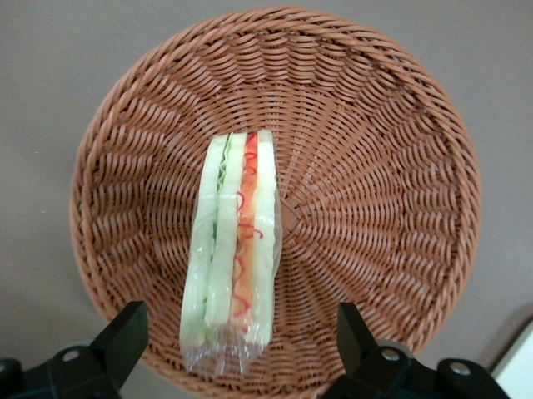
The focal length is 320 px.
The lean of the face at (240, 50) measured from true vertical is 36°.
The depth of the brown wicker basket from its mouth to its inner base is 0.044 meters.
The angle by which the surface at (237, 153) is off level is 41°.
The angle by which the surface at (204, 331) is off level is 18°.
